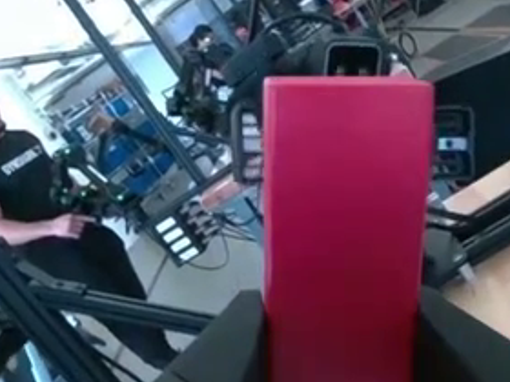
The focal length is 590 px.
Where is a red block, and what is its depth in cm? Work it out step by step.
Location: (348, 124)
Edge pixels: (266, 294), (416, 294)
Apparent size = 416 - 266 = 150 px
Actual size ~ 2.3 cm
Depth = focal length * actual size / apparent size = 590 * 2.3 / 150 = 9.0 cm
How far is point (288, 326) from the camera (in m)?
0.09
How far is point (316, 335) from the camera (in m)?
0.09
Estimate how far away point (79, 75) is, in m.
4.65
